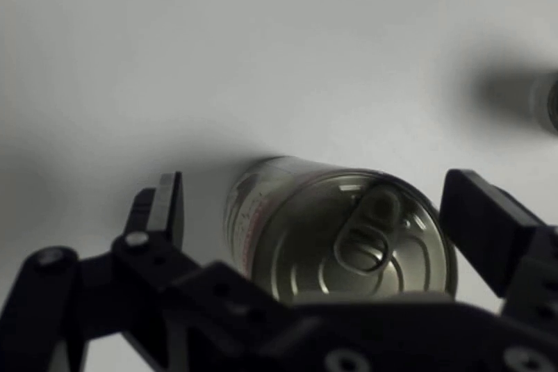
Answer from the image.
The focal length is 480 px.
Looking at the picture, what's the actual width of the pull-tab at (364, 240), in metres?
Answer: 0.018m
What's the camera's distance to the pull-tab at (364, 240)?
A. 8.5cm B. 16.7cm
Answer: B. 16.7cm
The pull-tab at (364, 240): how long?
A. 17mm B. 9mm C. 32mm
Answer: C. 32mm
